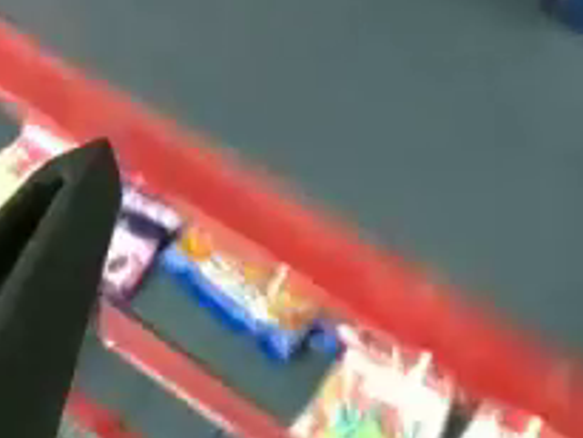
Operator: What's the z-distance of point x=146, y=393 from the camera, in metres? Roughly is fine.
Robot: 1.27 m.
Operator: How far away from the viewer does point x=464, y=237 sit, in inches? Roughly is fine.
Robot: 15 in.
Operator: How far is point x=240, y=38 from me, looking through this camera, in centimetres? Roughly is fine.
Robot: 47 cm.
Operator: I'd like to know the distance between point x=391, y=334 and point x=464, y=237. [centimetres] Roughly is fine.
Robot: 5 cm.
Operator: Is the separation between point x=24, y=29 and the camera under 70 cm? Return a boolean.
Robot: True
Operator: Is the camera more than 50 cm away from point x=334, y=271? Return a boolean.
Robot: False
